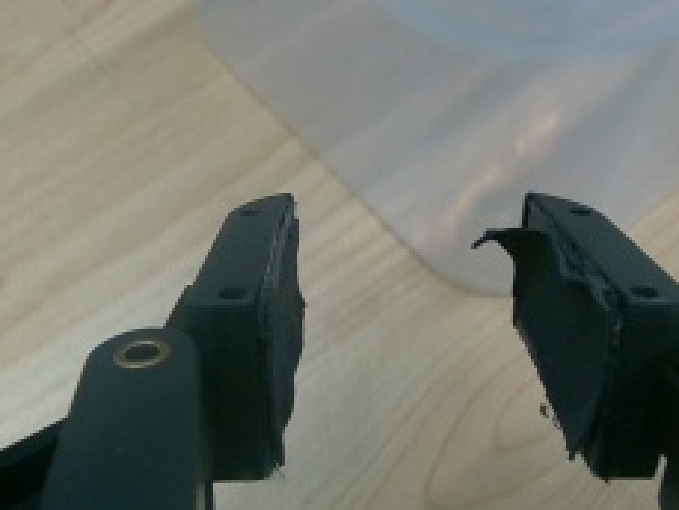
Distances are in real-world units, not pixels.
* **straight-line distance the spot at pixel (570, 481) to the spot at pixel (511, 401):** 2.3 cm
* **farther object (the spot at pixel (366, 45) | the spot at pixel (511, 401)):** the spot at pixel (366, 45)
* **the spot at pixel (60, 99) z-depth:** 23.8 cm
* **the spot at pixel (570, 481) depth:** 15.1 cm
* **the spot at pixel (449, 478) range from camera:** 15.6 cm
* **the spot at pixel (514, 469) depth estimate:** 15.4 cm
